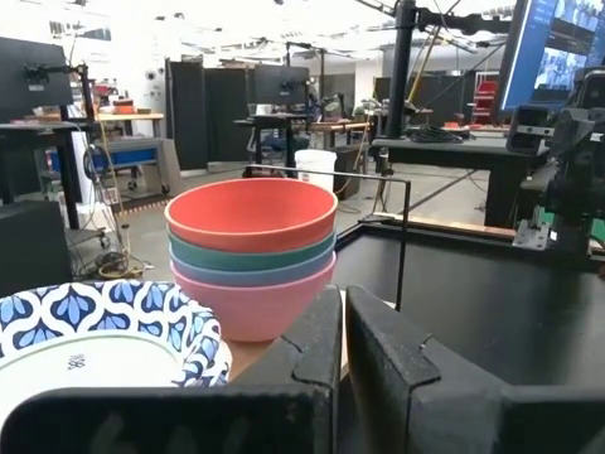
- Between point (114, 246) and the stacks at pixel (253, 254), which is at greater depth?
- Point (114, 246)
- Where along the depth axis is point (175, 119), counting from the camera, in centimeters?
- About 536.1 centimeters
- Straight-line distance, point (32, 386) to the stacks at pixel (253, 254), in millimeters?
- About 180 millimeters
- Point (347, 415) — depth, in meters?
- About 0.348 meters
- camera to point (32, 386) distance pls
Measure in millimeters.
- About 283 millimeters
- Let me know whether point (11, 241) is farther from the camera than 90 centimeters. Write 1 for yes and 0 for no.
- 1
